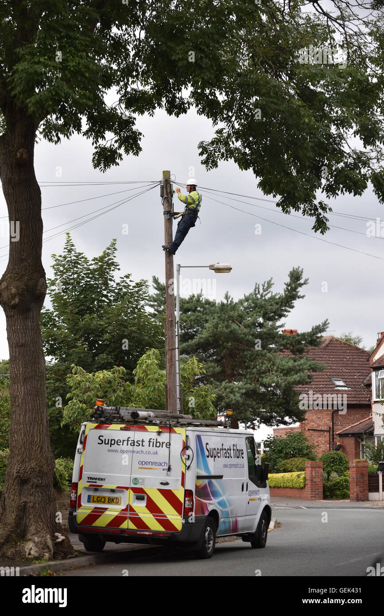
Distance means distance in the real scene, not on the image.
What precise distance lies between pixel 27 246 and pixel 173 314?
4.83m

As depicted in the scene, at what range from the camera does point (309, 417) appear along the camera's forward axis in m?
48.4

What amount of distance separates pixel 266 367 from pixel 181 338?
4656 millimetres

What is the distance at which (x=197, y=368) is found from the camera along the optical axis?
68.0 ft

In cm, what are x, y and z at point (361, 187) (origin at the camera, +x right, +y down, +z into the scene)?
(297, -212, 1396)

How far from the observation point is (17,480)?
39.0 feet

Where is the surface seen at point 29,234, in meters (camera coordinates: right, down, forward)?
(-2.53, -1.14, 12.35)

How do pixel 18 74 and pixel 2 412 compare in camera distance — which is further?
pixel 2 412

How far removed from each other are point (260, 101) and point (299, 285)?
2876 centimetres

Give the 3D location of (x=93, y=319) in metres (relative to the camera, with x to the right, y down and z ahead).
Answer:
(-3.30, 0.38, 26.72)

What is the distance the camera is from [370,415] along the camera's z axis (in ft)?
159

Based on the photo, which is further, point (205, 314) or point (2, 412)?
point (205, 314)

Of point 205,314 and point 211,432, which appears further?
point 205,314

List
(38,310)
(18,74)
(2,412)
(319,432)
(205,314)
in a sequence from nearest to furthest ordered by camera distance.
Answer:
(18,74)
(38,310)
(2,412)
(205,314)
(319,432)

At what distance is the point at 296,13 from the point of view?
14109 mm

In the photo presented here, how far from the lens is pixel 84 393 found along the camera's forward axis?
19.6m

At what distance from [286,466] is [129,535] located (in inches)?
1143

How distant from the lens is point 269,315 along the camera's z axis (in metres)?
40.6

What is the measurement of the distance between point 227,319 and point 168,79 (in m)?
24.9

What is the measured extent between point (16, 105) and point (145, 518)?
6.70 metres

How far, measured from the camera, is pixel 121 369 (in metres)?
19.9

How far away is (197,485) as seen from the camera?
41.7ft

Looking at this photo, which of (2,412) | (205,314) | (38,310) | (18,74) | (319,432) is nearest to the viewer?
(18,74)
